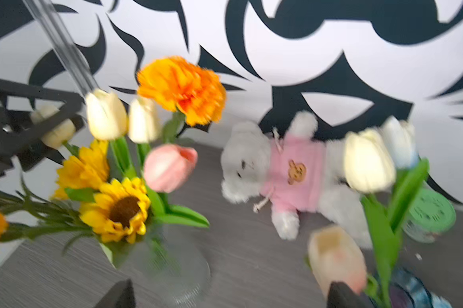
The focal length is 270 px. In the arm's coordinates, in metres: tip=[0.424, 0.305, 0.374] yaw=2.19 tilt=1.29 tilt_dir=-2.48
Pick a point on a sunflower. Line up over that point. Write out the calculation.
Sunflower: at (115, 215)
Going straight down, the gripper lands: below the image
Gap right in the image ≈ -0.146 m
Gap up in the image ≈ 0.112 m
Image right, in the arm's axes = (cos(yaw), sin(yaw)) = (cos(2.19), sin(2.19)) = (-0.580, 0.814)
Image up, in the arm's axes = (-sin(yaw), cos(yaw)) = (-0.814, -0.580)
Move = gap right × image right + gap up × image up = -0.146 × (-0.580, 0.814) + 0.112 × (-0.814, -0.580) = (-0.006, -0.184) m
Target = tip + move = (0.424, 0.305) + (-0.006, -0.184) = (0.418, 0.121) m
Distance to move = √((-0.006)² + (-0.184)²) = 0.184 m
Lined up to begin with (within 0.02 m)? 0.184 ≥ 0.02, so no
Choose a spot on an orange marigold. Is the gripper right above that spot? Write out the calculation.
Orange marigold: at (187, 88)
Going straight down, the gripper lands: below the image
Gap right in the image ≈ -0.050 m
Gap up in the image ≈ 0.157 m
Image right, in the arm's axes = (cos(yaw), sin(yaw)) = (cos(2.19), sin(2.19)) = (-0.580, 0.814)
Image up, in the arm's axes = (-sin(yaw), cos(yaw)) = (-0.814, -0.580)
Move = gap right × image right + gap up × image up = -0.050 × (-0.580, 0.814) + 0.157 × (-0.814, -0.580) = (-0.099, -0.132) m
Target = tip + move = (0.424, 0.305) + (-0.099, -0.132) = (0.325, 0.173) m
Distance to move = √((-0.099)² + (-0.132)²) = 0.165 m
Lined up (within 0.02 m)? 0.165 ≥ 0.02, so no
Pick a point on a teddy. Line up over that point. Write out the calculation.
Teddy: at (290, 169)
Going straight down, the gripper lands: below the image
Gap right in the image ≈ 0.043 m
Gap up in the image ≈ 0.280 m
Image right, in the arm's axes = (cos(yaw), sin(yaw)) = (cos(2.19), sin(2.19)) = (-0.580, 0.814)
Image up, in the arm's axes = (-sin(yaw), cos(yaw)) = (-0.814, -0.580)
Move = gap right × image right + gap up × image up = 0.043 × (-0.580, 0.814) + 0.280 × (-0.814, -0.580) = (-0.253, -0.127) m
Target = tip + move = (0.424, 0.305) + (-0.253, -0.127) = (0.171, 0.178) m
Distance to move = √((-0.253)² + (-0.127)²) = 0.283 m
Lined up to begin with (within 0.02 m)? 0.283 ≥ 0.02, so no
